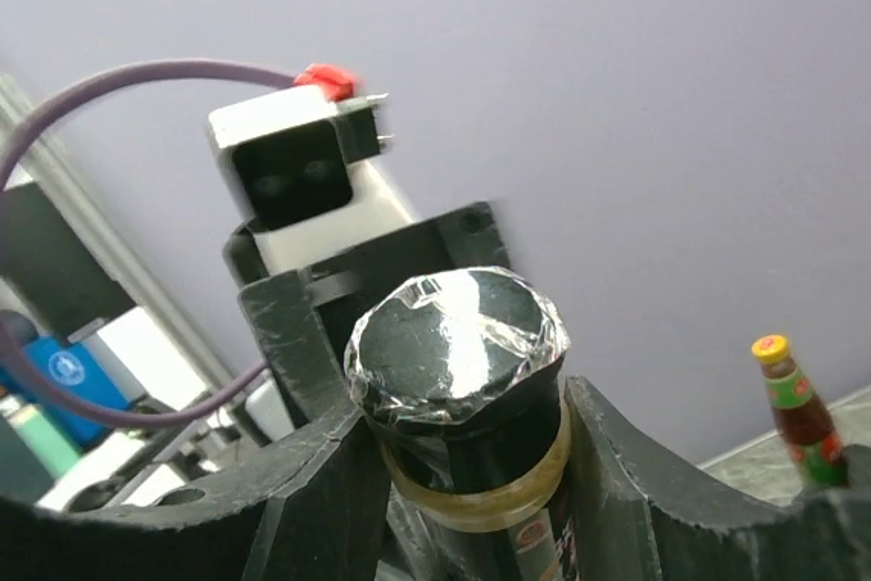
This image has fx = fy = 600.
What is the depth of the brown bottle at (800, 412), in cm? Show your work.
Physical size ≈ 4.7 cm
Endpoints: (777, 424), (822, 402)
Size in pixels = sqrt((822 - 777)^2 + (424 - 402)^2) = 50 px
Distance = focal length * physical size / size in pixels = 600 * 4.7 / 50 = 56.4 cm
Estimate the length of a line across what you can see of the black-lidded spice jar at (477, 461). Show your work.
Physical size ≈ 3.6 cm
Endpoints: (407, 497), (567, 418)
Size in pixels = sqrt((567 - 407)^2 + (497 - 418)^2) = 178 px
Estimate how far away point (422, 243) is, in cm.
22.8
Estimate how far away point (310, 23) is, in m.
0.62
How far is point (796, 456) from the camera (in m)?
0.60
